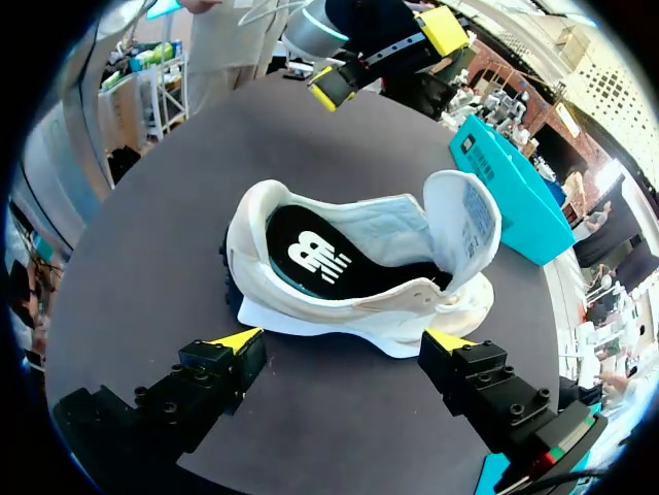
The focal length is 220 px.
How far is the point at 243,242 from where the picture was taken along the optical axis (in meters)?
0.11

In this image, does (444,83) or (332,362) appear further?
(444,83)

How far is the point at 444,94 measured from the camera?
1185 millimetres

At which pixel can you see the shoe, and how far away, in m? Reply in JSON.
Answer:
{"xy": [350, 279], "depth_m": 0.166}

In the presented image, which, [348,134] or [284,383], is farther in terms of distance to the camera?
[348,134]

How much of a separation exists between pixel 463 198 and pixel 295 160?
27.2cm

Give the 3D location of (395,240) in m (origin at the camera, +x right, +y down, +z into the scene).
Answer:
(0.043, -0.011, 0.174)

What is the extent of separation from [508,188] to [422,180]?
17.5 centimetres

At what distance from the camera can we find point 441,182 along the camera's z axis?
12.1cm

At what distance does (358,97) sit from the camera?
1.855 feet

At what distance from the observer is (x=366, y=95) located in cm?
60.4

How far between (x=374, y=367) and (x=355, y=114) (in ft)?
1.78

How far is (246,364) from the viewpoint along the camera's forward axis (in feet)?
0.26

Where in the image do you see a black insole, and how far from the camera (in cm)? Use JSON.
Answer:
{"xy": [310, 249], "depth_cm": 15.0}

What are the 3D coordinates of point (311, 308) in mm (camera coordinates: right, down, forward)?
(-19, 33, 126)

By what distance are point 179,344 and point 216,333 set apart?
43 mm

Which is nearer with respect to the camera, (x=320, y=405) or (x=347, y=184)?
(x=320, y=405)

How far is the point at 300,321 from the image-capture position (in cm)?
16.4

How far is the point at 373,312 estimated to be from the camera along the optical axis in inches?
5.04
